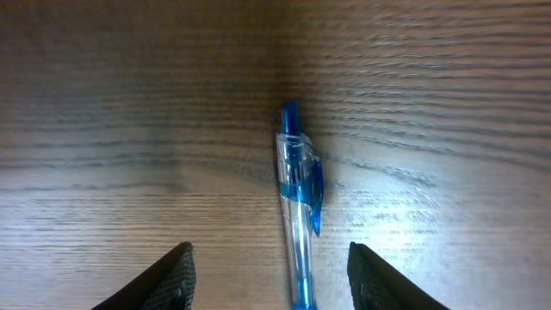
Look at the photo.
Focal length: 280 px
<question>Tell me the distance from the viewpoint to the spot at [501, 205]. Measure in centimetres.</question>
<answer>approx. 10.8 centimetres</answer>
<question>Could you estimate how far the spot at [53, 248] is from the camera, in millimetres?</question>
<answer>approx. 127 millimetres</answer>
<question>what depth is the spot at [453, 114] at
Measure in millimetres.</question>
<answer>approx. 96 millimetres</answer>
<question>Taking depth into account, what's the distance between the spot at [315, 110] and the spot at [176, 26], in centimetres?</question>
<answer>approx. 5.3 centimetres</answer>
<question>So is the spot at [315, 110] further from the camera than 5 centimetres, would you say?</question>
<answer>yes</answer>
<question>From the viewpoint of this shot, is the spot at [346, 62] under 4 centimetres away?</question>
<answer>no</answer>
